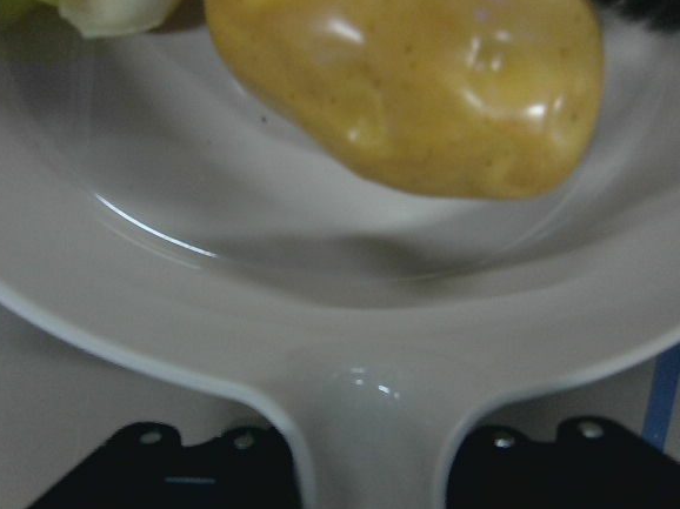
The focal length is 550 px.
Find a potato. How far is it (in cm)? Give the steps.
Position in the image: (420, 84)
Edge pixels: (247, 87), (602, 87)
Apparent size = 602 - 247 = 355 px
Actual size ~ 8.3 cm
Depth = focal length * actual size / apparent size = 550 * 8.3 / 355 = 12.9 cm
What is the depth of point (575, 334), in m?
0.14
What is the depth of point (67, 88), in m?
0.15
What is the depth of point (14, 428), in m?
0.17
